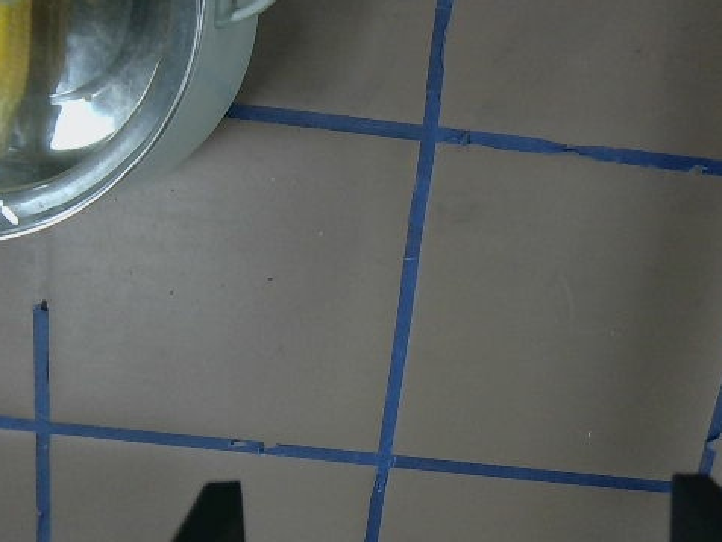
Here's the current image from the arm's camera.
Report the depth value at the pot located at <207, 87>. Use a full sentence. The z-distance from the camera to the pot located at <207, 87> is 351 mm.
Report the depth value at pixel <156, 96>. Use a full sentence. The z-distance from the camera to pixel <156, 96> is 323 mm.
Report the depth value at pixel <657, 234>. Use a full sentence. The z-distance from the camera to pixel <657, 234> is 460 mm.
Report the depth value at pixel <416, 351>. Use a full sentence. The z-distance from the camera to pixel <416, 351> is 492 mm.
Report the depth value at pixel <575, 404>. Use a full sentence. The z-distance from the camera to pixel <575, 404> is 500 mm.
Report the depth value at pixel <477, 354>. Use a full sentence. The z-distance from the camera to pixel <477, 354> is 491 mm.
